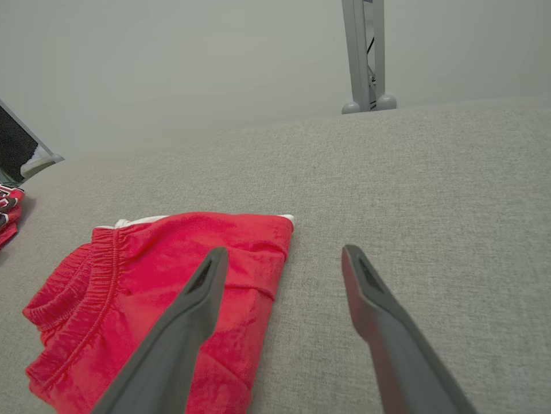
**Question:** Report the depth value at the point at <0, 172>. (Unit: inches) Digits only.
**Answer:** 50.5

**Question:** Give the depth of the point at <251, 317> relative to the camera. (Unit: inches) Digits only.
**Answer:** 5.9

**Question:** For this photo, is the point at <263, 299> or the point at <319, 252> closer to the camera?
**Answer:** point at <263, 299>

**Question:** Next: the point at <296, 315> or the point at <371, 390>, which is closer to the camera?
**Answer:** point at <371, 390>

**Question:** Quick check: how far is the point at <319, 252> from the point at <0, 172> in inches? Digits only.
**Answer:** 66.6

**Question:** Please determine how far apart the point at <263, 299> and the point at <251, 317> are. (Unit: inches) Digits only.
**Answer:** 0.6

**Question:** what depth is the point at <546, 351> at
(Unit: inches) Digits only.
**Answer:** 4.9

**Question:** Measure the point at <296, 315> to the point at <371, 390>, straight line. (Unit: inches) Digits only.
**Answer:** 2.3

